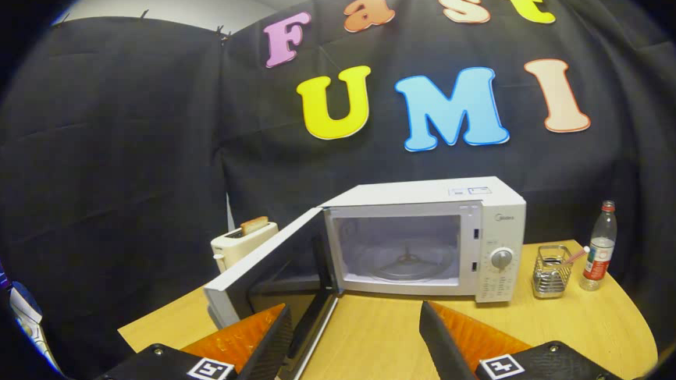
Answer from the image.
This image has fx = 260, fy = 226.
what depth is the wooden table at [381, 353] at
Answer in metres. roughly 0.339 m
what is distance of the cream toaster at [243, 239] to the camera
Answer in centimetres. roughly 63.5 cm
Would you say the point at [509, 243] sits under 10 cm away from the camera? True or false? false
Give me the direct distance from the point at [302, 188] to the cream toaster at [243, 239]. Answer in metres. roughly 0.423 m
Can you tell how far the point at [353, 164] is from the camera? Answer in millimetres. roughly 925 mm
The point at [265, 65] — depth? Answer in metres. roughly 1.025 m
